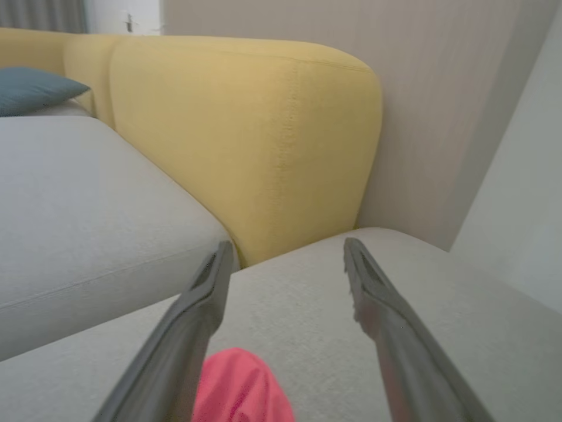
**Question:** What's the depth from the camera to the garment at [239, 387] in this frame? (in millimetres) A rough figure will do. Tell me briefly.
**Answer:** It's roughly 154 mm from the lens.

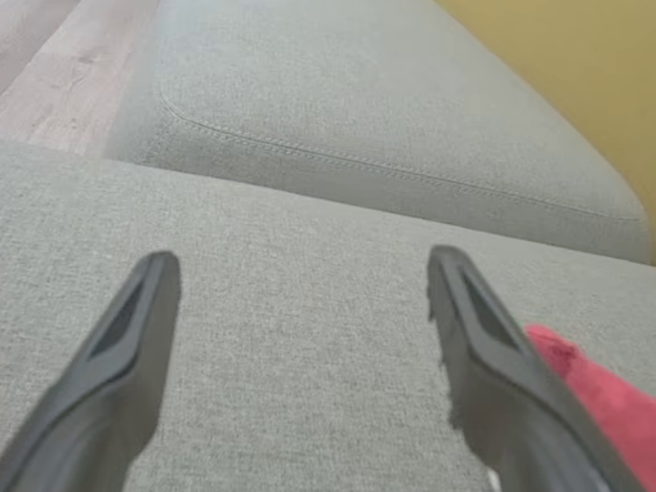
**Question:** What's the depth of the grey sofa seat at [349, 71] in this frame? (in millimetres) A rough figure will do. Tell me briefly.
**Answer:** It's roughly 658 mm from the lens.

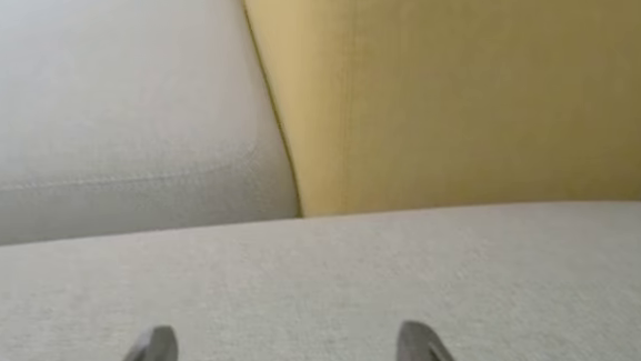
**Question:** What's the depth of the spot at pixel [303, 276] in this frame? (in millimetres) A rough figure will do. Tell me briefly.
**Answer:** It's roughly 285 mm from the lens.

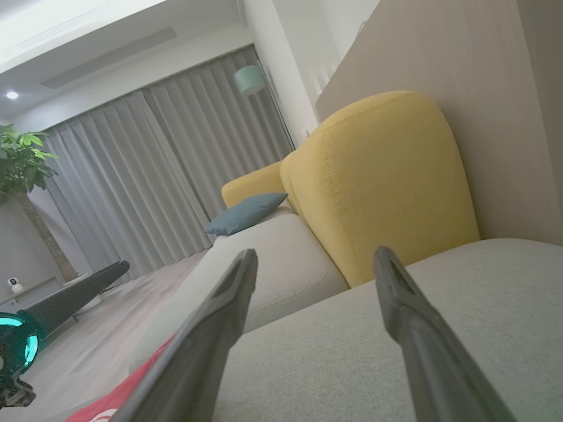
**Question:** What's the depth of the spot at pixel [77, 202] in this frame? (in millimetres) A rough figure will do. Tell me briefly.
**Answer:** It's roughly 3816 mm from the lens.

